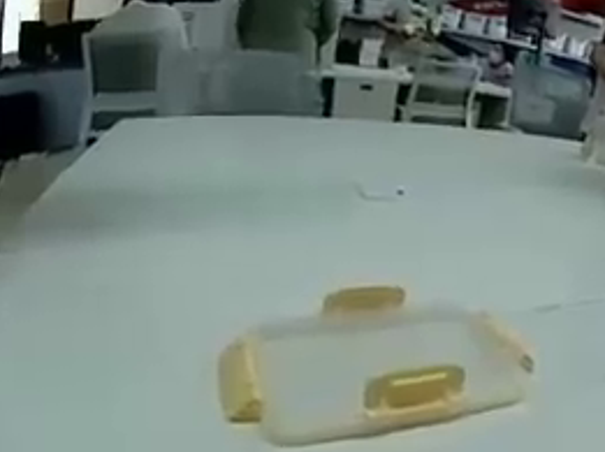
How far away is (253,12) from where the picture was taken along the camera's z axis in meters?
2.602

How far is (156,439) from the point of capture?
0.811 feet

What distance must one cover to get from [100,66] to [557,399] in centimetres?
251.5

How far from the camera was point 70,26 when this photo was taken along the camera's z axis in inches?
182.09

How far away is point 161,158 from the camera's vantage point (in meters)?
0.789

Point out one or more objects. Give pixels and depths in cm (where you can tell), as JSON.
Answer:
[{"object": "white table", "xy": [142, 385], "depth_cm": 28.8}, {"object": "clear plastic food container", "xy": [372, 374]}]

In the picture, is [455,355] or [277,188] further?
[277,188]

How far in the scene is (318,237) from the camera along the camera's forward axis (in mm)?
507

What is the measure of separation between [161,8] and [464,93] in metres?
2.193

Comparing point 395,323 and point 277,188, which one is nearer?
point 395,323

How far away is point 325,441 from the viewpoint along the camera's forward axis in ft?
0.816

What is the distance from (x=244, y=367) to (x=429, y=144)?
815mm

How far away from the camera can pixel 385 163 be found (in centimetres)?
82.5

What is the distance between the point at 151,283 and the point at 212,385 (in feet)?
0.474

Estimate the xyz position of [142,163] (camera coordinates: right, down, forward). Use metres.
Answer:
(-0.265, -0.101, 0.768)

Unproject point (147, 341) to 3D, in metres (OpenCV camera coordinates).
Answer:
(-0.114, 0.077, 0.331)

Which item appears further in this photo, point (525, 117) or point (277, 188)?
point (525, 117)

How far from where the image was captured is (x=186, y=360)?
0.315 meters
